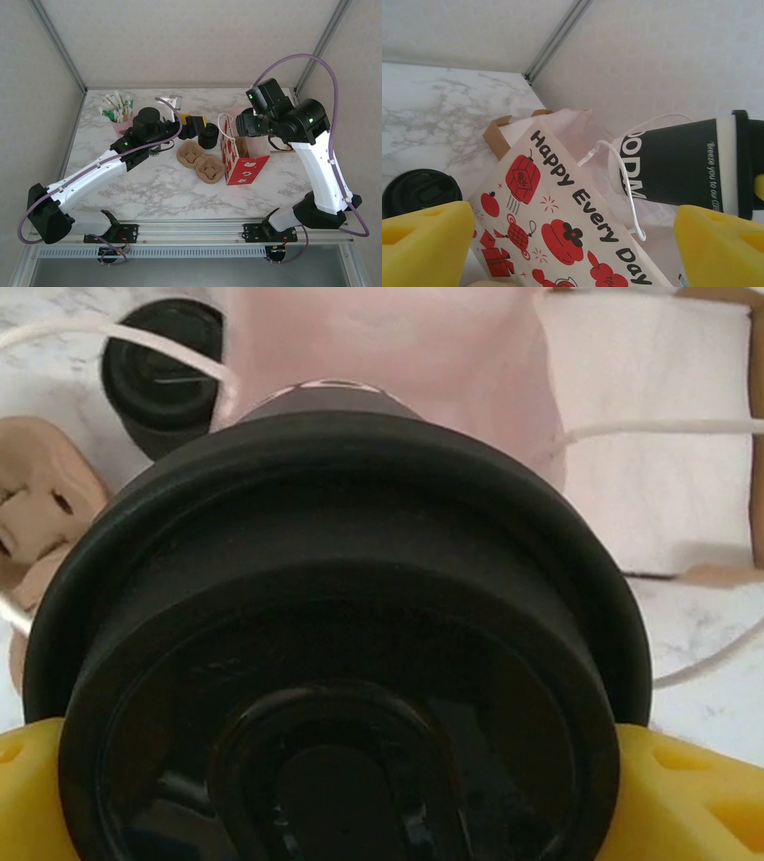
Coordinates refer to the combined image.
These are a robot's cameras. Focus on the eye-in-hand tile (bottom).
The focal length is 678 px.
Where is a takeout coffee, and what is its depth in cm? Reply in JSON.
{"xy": [334, 666], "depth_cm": 7.4}
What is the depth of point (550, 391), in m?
0.23
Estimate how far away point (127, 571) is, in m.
0.09
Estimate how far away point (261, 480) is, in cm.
8.1
